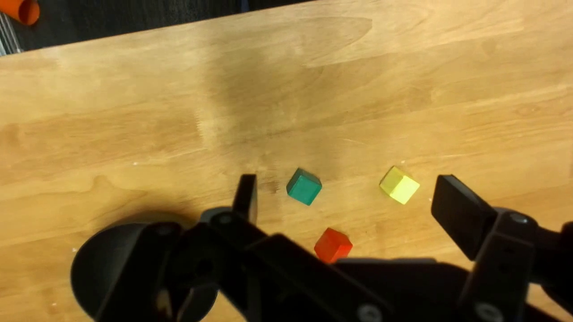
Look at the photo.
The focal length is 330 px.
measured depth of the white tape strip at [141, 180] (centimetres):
Not in view.
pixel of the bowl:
[100, 268]
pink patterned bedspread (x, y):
Not in the image.
